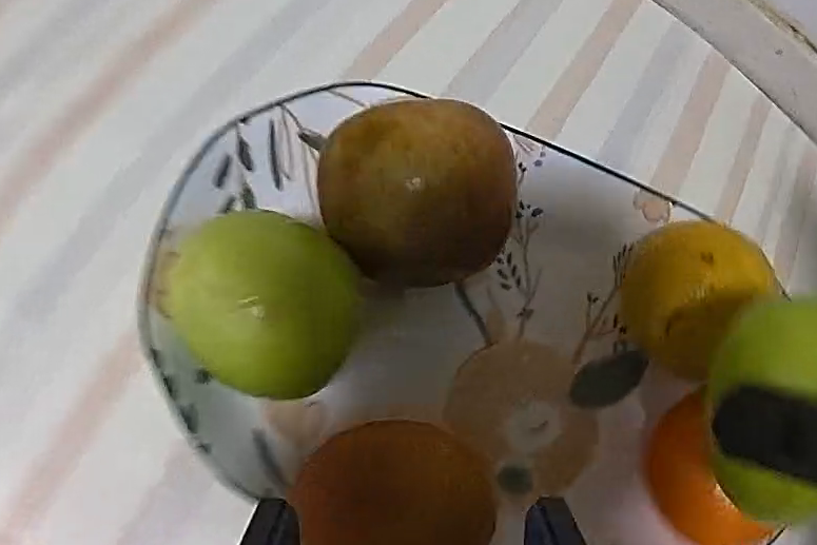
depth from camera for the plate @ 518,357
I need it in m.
Around 0.244 m

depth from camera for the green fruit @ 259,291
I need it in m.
Around 0.171 m

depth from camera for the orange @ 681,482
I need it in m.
Around 0.212 m

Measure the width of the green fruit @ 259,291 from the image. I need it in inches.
Around 2.2 in

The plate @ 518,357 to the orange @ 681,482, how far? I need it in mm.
Around 77 mm

